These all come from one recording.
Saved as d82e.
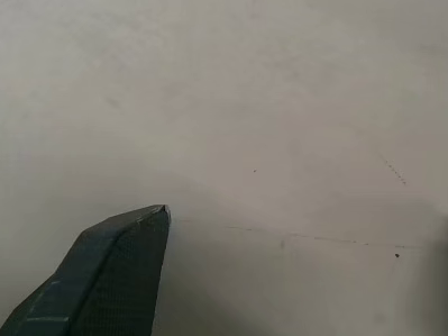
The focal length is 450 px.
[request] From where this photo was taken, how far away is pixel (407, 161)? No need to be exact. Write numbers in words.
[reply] four inches
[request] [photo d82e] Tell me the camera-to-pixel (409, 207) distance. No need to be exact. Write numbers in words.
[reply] four inches
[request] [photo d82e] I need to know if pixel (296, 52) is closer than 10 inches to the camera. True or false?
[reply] true
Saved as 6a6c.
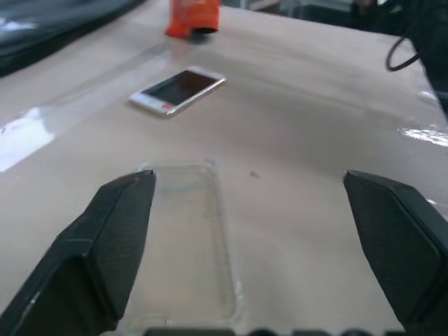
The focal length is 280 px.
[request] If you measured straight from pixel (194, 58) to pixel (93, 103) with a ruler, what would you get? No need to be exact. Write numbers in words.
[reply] six inches
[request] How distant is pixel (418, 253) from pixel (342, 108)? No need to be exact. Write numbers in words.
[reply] eleven inches
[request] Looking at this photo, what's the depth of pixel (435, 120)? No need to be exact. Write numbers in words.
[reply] twelve inches
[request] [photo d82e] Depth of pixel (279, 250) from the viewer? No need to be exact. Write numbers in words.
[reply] four inches
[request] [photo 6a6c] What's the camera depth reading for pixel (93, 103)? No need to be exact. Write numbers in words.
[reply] eleven inches
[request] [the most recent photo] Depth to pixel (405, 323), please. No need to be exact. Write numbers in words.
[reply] three inches
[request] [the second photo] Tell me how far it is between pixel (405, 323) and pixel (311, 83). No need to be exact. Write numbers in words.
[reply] twelve inches
